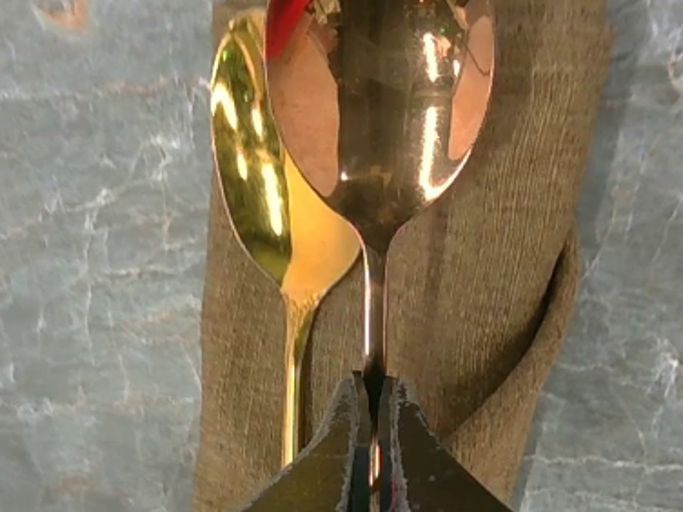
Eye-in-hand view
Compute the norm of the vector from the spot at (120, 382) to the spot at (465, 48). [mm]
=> 151 millimeters
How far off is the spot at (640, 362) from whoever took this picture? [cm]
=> 16.1 centimeters
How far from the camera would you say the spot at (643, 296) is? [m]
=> 0.160 meters
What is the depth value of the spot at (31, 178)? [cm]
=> 22.9 centimeters
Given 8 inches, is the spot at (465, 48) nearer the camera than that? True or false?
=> true
